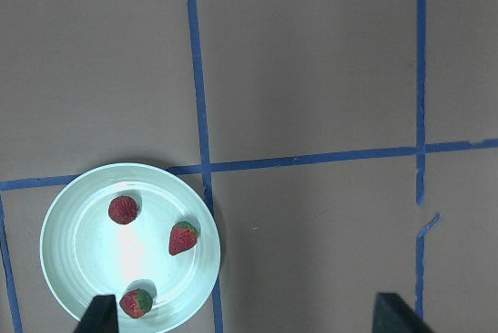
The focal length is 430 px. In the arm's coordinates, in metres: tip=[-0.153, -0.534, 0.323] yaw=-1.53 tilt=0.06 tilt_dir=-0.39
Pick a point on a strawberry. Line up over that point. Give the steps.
Strawberry: pixel (183, 234)
Going straight down, the gripper lands at: (224, 191)
Offset right in the picture ≈ -0.045 m
Offset up in the picture ≈ -0.040 m
Picture right, in the arm's axes = (cos(yaw), sin(yaw)) = (cos(-1.53), sin(-1.53)) = (0.041, -0.999)
Picture up, in the arm's axes = (-sin(yaw), cos(yaw)) = (0.999, 0.041)
Move = offset right × picture right + offset up × picture up = -0.045 × (0.041, -0.999) + (-0.040) × (0.999, 0.041) = (-0.042, 0.043) m
New position = tip + move = (-0.153, -0.534) + (-0.042, 0.043) = (-0.195, -0.491) m
Distance to move = √((-0.042)² + 0.043²) = 0.060 m
Lined up to begin with (within 0.02 m)? 0.060 ≥ 0.02, so no
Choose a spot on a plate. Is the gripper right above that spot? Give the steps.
Plate: pixel (94, 256)
Going straight down, the gripper lands at: (224, 191)
Offset right in the picture ≈ -0.149 m
Offset up in the picture ≈ -0.071 m
Picture right, in the arm's axes = (cos(yaw), sin(yaw)) = (cos(-1.53), sin(-1.53)) = (0.041, -0.999)
Picture up, in the arm's axes = (-sin(yaw), cos(yaw)) = (0.999, 0.041)
Move = offset right × picture right + offset up × picture up = -0.149 × (0.041, -0.999) + (-0.071) × (0.999, 0.041) = (-0.077, 0.146) m
New position = tip + move = (-0.153, -0.534) + (-0.077, 0.146) = (-0.230, -0.388) m
Distance to move = √((-0.077)² + 0.146²) = 0.165 m
Lined up (within 0.02 m)? 0.165 ≥ 0.02, so no
